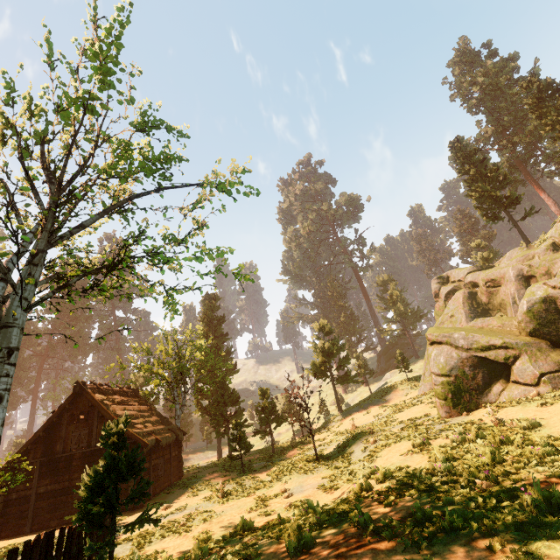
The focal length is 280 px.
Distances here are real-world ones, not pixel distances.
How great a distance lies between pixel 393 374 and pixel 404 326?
9.24 metres

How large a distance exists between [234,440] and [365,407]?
51.4 ft

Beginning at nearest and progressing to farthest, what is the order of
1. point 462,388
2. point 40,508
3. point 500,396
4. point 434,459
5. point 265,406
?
point 434,459
point 500,396
point 462,388
point 40,508
point 265,406

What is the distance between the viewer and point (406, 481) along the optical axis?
8.35m

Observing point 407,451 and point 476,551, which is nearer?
point 476,551

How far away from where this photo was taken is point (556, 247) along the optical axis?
73.8 ft

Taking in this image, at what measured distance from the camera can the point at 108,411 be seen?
739 inches

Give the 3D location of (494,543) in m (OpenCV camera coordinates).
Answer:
(3.45, 4.24, 4.50)

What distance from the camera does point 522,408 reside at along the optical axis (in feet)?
41.5

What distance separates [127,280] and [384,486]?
1402cm

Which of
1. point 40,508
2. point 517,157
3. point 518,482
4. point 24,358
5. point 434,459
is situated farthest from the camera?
point 24,358

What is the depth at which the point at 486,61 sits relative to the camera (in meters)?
45.5

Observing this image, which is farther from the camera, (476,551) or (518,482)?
(518,482)

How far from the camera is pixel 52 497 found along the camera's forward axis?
16922 mm

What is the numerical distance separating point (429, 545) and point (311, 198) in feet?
246

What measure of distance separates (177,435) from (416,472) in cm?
2072

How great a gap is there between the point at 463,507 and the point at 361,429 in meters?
16.3

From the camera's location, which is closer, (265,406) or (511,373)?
(511,373)

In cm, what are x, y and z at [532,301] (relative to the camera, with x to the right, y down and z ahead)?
(1378, 117, 1528)

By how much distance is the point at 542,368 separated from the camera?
13289 mm

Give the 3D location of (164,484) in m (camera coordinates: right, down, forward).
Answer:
(-8.64, 15.23, 20.88)

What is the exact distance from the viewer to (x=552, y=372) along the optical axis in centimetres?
1305

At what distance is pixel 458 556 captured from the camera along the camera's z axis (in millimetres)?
4527
